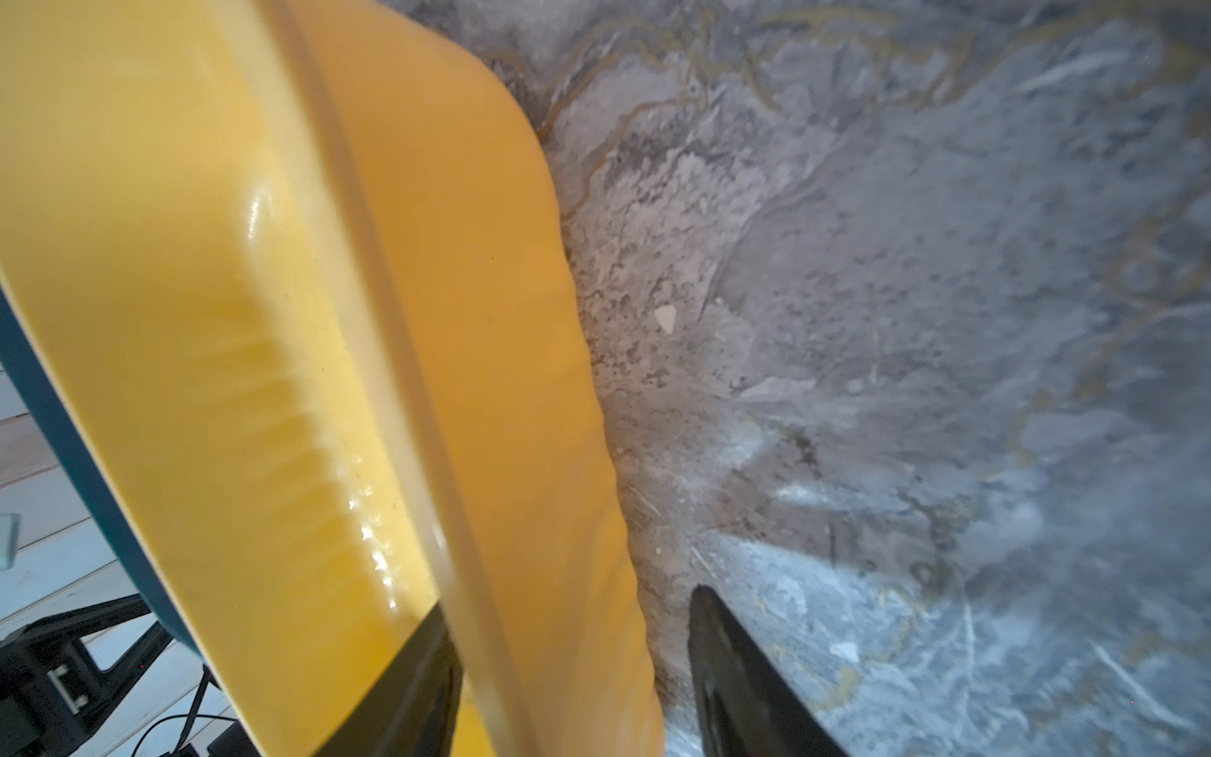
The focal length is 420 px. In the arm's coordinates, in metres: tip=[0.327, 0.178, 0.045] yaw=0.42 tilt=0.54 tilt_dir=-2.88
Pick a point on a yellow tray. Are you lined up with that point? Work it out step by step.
Yellow tray: pixel (287, 282)
Spot straight below the gripper: (645, 529)
Error right in the image ~ -0.134 m
Error up in the image ~ 0.055 m
Image right, in the arm's axes = (cos(yaw), sin(yaw)) = (cos(0.42), sin(0.42)) = (0.913, 0.408)
Image up, in the arm's axes = (-sin(yaw), cos(yaw)) = (-0.408, 0.913)
Move = error right * image right + error up * image up = -0.134 * (0.913, 0.408) + 0.055 * (-0.408, 0.913) = (-0.145, -0.004) m
Target = tip + move = (0.327, 0.178) + (-0.145, -0.004) = (0.182, 0.174) m
Distance to move = sqrt((-0.145)**2 + (-0.004)**2) = 0.145 m
Lined up (within 0.02 m)? 0.145 >= 0.02, so no
